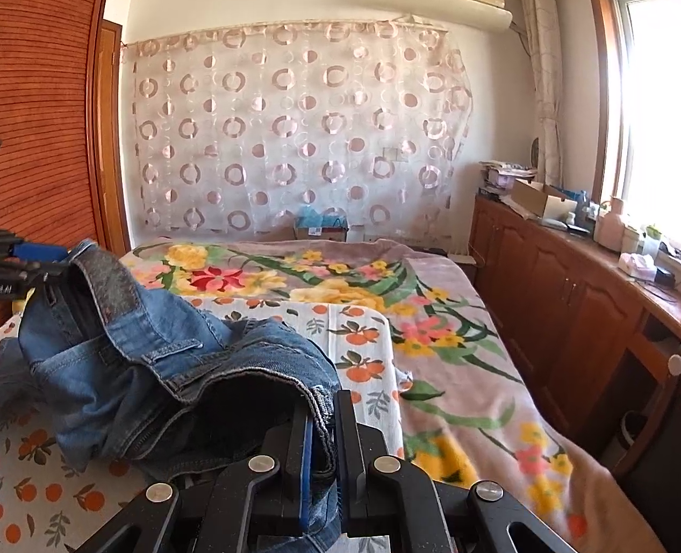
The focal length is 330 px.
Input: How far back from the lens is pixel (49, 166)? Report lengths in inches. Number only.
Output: 32.9
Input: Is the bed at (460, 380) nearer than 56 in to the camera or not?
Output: Yes.
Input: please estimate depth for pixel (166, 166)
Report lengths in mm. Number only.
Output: 2015
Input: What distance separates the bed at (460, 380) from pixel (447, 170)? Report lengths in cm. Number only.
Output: 172.1
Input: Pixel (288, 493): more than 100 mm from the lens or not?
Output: No.
